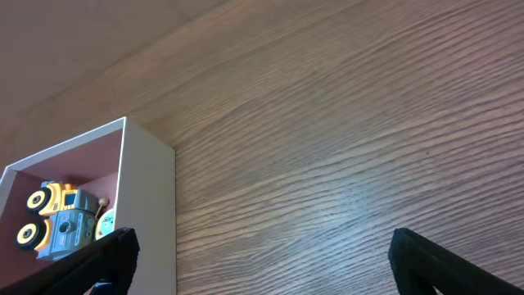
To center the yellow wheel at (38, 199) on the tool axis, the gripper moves 282 mm to the left and 129 mm down.
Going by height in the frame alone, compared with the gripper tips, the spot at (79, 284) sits lower.
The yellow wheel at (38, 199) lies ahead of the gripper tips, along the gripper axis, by 202 mm.
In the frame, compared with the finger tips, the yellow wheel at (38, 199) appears higher.
